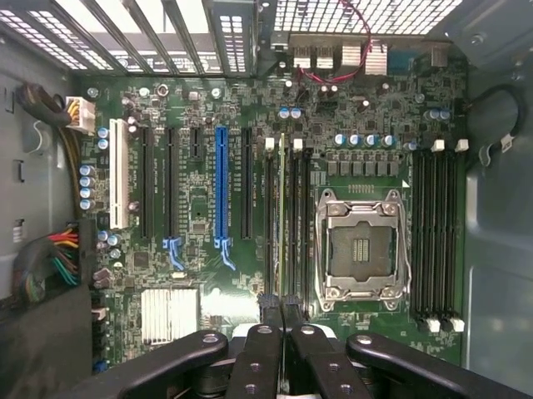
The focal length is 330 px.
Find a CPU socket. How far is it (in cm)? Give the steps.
Location: (360, 255)
Edge pixels: (361, 201), (361, 300)
Size in the image = 300 - 201 = 99 px
Actual size ≈ 8.3 cm
Distance from the camera = focal length * actual size / size in the image = 330 * 8.3 / 99 = 27.7 cm
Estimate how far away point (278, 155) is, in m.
0.27
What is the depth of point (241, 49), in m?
0.22
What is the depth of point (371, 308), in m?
0.28
